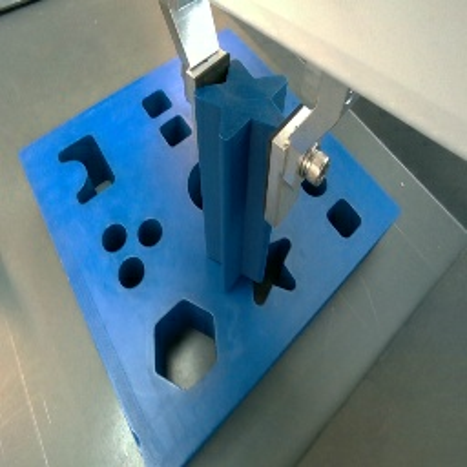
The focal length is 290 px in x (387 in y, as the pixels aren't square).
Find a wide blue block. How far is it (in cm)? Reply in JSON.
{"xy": [155, 292], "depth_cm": 19.5}
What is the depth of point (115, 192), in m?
0.226
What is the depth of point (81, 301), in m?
0.191
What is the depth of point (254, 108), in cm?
11.7
